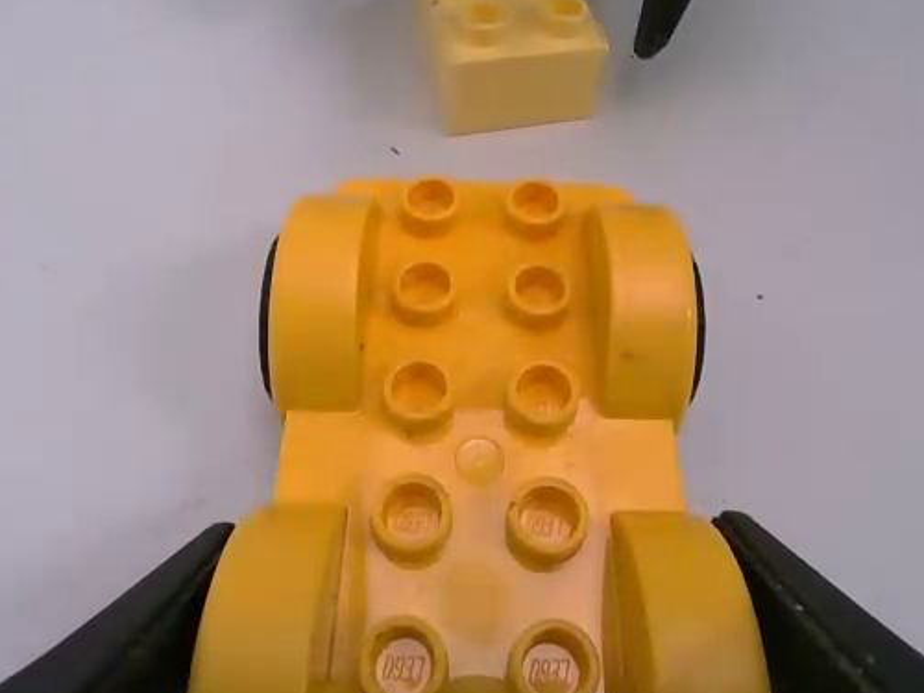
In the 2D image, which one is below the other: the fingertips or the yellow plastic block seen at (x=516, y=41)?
The fingertips.
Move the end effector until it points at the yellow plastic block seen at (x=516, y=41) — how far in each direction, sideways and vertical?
Right: 0.8 cm and up: 5.6 cm.
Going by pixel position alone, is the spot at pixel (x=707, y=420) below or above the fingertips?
Above.
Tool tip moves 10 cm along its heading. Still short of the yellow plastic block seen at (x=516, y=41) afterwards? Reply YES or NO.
NO.
